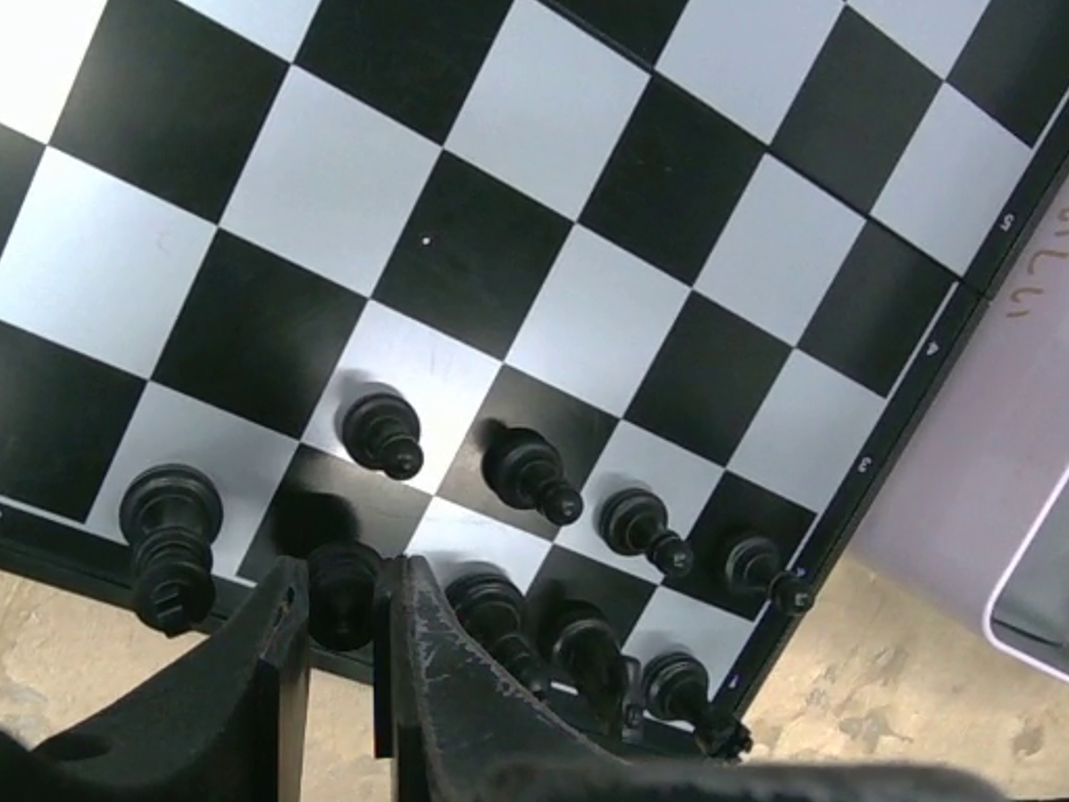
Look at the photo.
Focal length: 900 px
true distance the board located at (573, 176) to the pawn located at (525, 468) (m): 0.059
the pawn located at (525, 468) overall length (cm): 2.4
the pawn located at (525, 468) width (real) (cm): 1.5
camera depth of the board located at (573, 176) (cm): 17.7
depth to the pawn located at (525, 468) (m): 0.186
